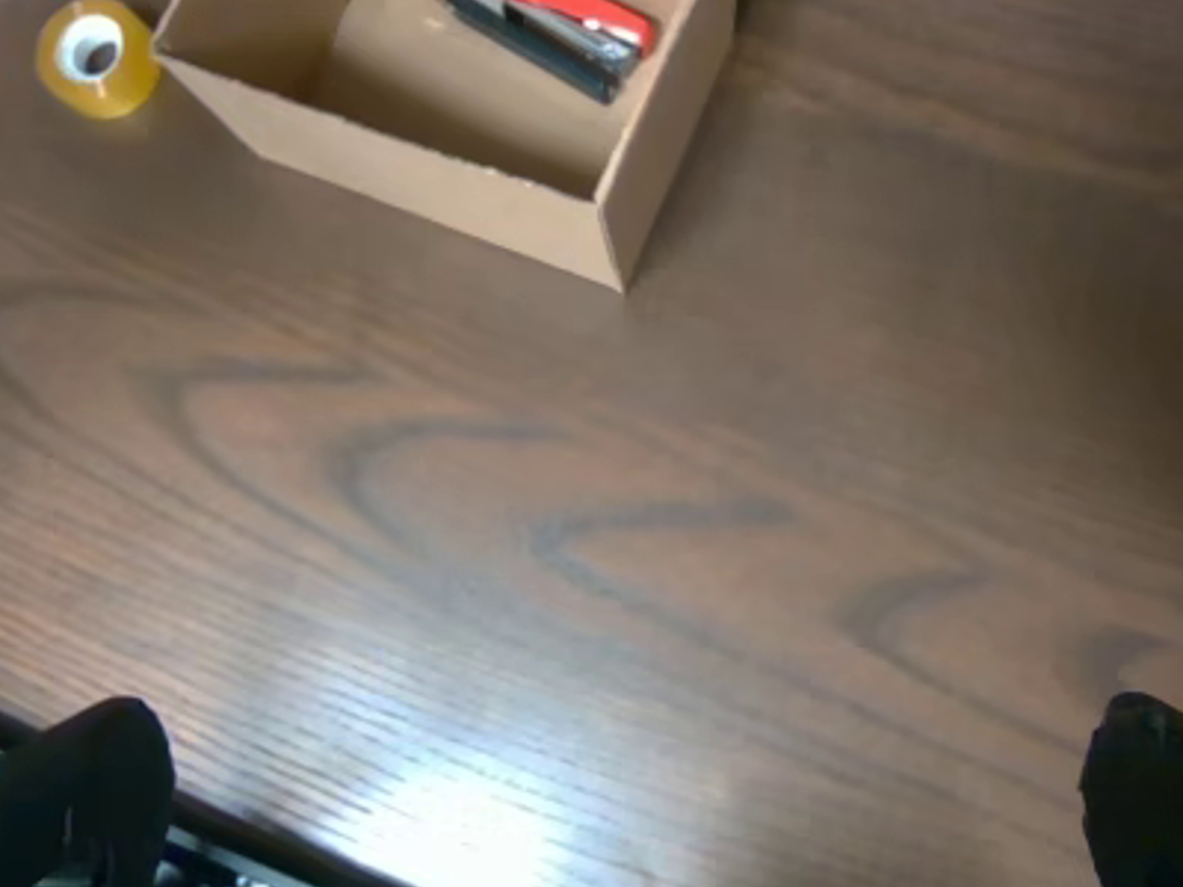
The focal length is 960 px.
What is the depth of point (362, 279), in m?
0.45
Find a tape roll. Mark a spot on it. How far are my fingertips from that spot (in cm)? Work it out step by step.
Where the fingertips would meet: pixel (610, 771), depth: about 9.5 cm
Tape roll: pixel (99, 69), depth: about 47.3 cm
Ahead = object depth - fingertip depth = 47.3 - 9.5 = 37.8 cm
Right of the fingertips: about -25.5 cm
Down from the fingertips: about -20.9 cm
Distance = sqrt(ahead^2 + right^2 + down^2) = sqrt(37.8^2 + (-25.5)^2 + (-20.9)^2) = 50.2 cm
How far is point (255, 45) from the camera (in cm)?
41.6
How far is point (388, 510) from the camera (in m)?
0.43
